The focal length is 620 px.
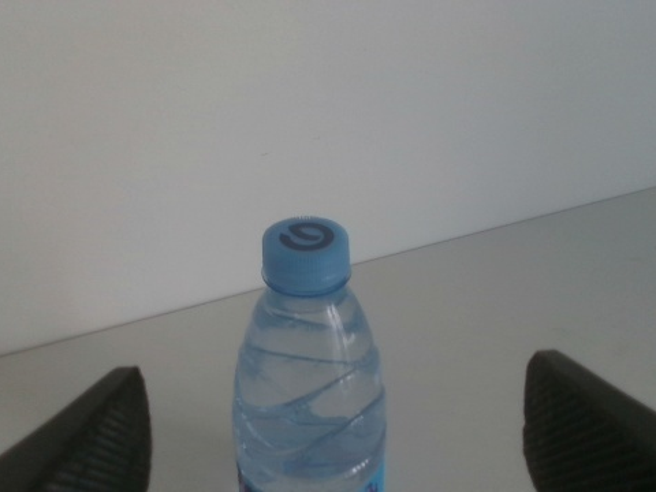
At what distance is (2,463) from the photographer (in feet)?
0.270

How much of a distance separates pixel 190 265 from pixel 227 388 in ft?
0.339

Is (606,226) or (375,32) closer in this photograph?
(375,32)

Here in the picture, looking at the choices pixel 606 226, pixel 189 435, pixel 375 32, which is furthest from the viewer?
pixel 606 226

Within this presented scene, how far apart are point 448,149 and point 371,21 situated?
0.131 metres

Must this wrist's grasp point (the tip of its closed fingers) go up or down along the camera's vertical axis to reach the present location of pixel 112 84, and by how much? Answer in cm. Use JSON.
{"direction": "up", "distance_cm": 12.7}

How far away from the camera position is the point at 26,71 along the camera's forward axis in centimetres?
34.5

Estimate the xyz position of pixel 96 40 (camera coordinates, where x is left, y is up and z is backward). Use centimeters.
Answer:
(13.2, 11.7, -35.3)

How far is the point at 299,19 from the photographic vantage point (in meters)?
0.399

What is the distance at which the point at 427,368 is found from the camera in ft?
1.354

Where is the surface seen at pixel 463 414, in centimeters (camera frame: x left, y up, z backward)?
(-8.2, -10.2, -37.7)

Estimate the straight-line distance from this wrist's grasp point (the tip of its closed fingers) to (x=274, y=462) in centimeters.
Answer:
15.1

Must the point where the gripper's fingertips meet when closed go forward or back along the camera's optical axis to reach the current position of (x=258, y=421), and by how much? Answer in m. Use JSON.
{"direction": "forward", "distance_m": 0.134}

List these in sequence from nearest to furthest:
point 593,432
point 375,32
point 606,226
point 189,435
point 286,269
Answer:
point 593,432, point 286,269, point 189,435, point 375,32, point 606,226

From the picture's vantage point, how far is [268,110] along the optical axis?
41.9 centimetres

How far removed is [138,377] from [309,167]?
35.2 cm

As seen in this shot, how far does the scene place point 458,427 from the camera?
0.368 meters

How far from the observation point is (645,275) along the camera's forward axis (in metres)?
0.507

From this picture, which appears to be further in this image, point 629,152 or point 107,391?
point 629,152

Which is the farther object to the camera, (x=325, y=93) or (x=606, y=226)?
(x=606, y=226)

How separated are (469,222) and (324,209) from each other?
149 mm

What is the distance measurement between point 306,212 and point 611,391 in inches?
15.10

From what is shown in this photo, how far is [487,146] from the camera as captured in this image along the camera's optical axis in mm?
521

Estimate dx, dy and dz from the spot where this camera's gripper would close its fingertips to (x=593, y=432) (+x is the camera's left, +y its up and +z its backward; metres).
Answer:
(-0.037, 0.003, 0.027)

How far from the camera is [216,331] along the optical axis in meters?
0.445

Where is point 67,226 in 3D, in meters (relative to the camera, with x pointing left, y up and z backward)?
(0.168, 0.013, -0.399)

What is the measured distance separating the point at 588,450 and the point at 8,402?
378mm
